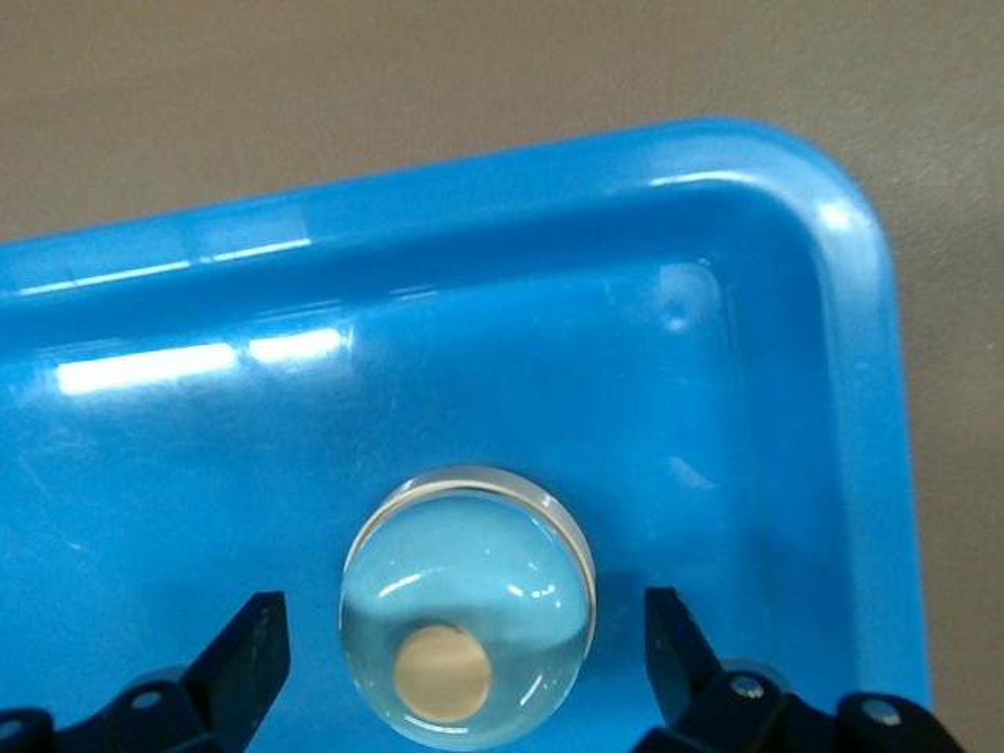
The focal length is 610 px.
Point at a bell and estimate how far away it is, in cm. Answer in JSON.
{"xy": [468, 609], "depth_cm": 12.5}
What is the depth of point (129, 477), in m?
0.17
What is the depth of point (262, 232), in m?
0.12
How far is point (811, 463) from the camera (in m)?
0.13
